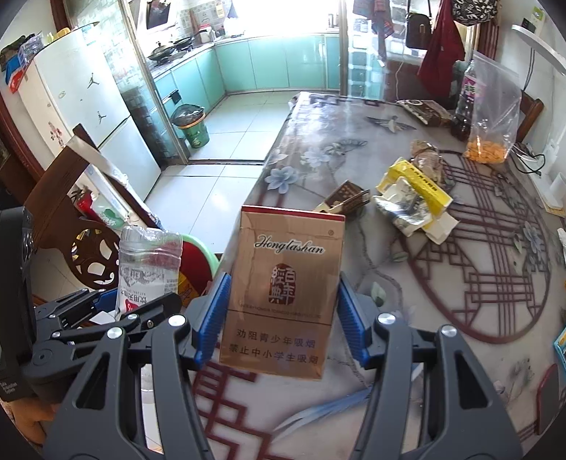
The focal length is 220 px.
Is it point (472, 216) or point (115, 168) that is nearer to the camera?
point (472, 216)

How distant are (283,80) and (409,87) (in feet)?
6.02

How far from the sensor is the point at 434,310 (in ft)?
0.77

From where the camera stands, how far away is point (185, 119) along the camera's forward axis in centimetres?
159.1

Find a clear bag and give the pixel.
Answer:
(494,112)

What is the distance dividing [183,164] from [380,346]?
1950mm

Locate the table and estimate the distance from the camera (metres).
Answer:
(356, 144), 0.428 metres

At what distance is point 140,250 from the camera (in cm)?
14.6

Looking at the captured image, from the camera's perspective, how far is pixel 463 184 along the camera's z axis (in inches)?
13.44

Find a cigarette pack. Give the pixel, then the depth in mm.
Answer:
[284, 297], 107 mm

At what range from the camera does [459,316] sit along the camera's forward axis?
22.0 centimetres

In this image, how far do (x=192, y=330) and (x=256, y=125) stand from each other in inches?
81.80

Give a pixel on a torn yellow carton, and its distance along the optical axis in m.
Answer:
(418, 188), 0.289 m

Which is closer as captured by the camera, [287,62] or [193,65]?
[193,65]

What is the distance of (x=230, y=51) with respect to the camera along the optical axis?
1.92 meters

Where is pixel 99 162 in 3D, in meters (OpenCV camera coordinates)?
(-0.441, -0.155, 0.385)

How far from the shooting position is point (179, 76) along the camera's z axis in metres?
1.56

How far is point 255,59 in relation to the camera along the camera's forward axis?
6.532 feet

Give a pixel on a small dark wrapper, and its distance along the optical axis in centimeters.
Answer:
(347, 201), 30.8 centimeters

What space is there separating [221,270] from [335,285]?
0.777 feet

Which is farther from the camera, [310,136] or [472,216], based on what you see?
[310,136]

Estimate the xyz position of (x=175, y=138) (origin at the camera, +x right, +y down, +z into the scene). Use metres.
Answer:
(-0.854, -0.711, 1.513)
